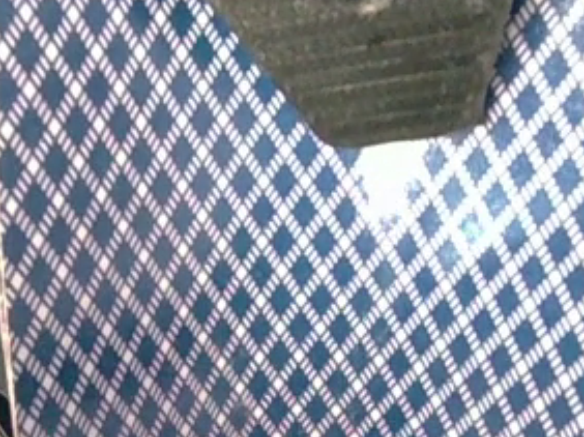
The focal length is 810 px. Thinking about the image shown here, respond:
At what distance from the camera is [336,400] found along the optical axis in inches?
2.96

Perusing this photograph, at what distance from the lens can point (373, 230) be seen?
7.2 centimetres

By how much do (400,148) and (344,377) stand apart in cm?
2.2

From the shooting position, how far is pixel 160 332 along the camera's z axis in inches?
2.86

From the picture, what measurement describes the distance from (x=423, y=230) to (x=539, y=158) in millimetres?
12

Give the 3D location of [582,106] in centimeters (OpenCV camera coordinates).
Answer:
(2.4, -0.9, 6.8)

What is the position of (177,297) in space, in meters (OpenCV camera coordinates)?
(-0.010, 0.007, 0.072)

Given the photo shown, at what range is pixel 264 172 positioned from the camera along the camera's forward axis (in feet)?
0.23

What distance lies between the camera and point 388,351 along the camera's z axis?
0.243 feet

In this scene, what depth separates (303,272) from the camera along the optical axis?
0.07 meters

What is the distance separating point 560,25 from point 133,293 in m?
0.04

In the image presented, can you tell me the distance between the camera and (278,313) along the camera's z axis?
7.4cm

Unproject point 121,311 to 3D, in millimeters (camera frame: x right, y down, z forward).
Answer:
(-15, 8, 72)

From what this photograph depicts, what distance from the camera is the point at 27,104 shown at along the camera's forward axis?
6.7 cm

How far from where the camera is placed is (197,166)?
7.0 centimetres
